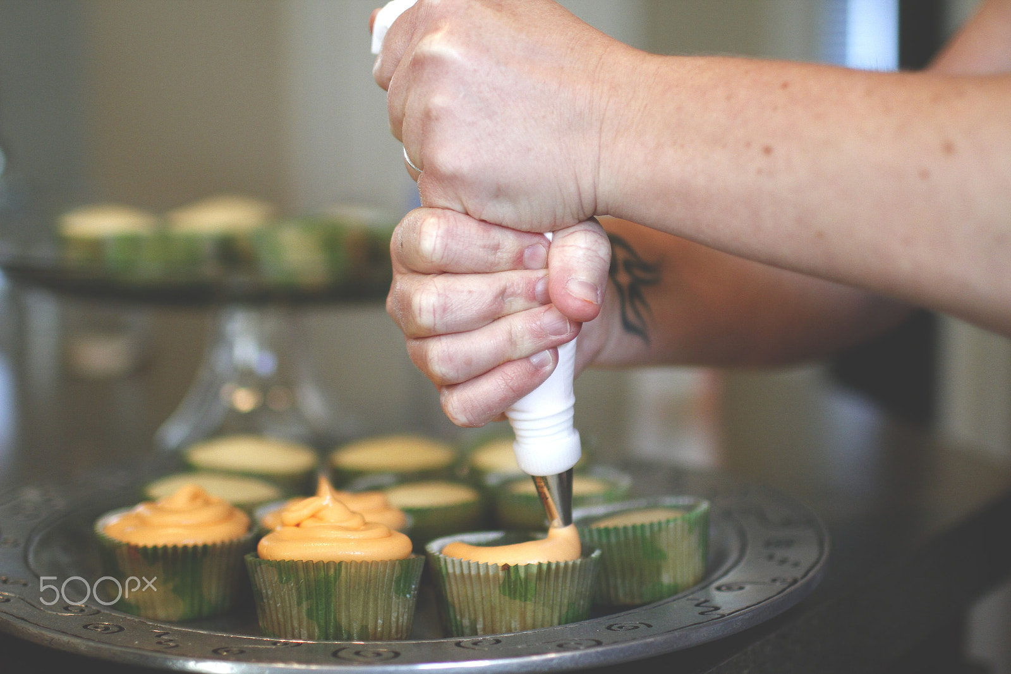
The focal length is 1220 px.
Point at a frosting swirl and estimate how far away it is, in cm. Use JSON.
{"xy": [330, 534], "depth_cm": 48.2}
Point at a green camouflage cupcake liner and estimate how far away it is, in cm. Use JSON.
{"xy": [335, 597], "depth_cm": 46.3}
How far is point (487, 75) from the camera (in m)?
0.422
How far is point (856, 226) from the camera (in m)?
0.392
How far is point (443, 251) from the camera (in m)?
0.446
